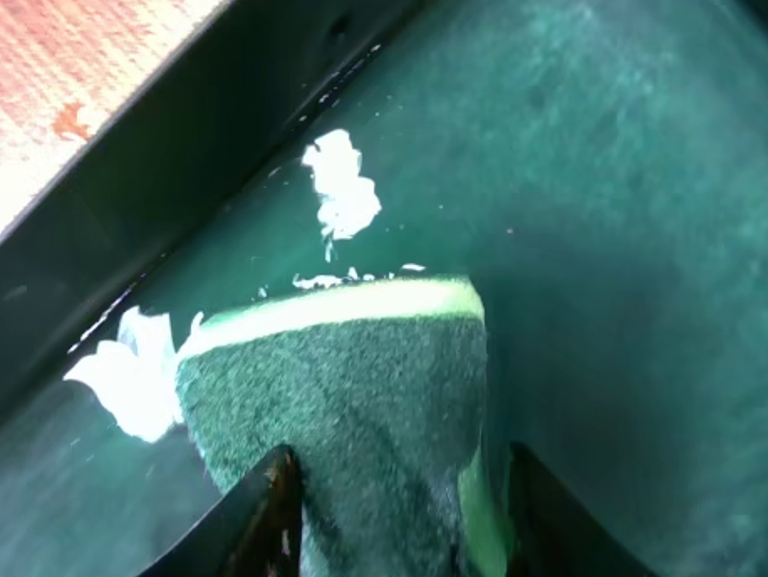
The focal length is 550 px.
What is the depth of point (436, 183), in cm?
11.5
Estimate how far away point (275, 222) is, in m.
0.12
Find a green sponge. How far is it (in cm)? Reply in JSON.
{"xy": [337, 371], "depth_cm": 8.9}
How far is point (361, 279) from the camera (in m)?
0.12
